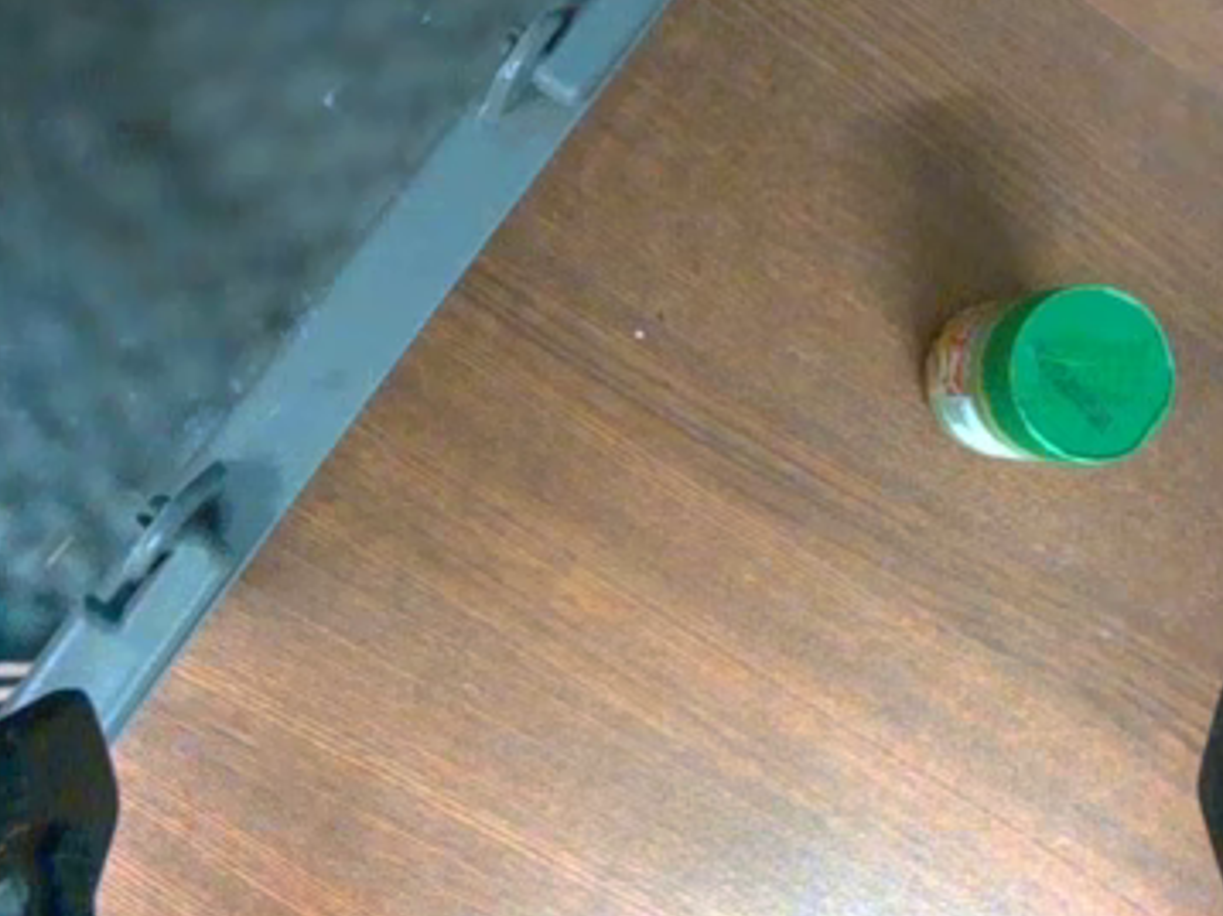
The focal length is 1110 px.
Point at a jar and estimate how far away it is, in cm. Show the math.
Pixel: (1053, 374)
Edge pixels: (927, 375), (1173, 375)
Size in the image = 1173 - 927 = 246 px
Physical size ~ 9.5 cm
Distance = focal length * physical size / size in the image = 1110 * 9.5 / 246 = 42.9 cm
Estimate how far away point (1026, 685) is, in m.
0.49
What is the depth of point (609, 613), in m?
0.46
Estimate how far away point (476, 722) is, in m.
0.45
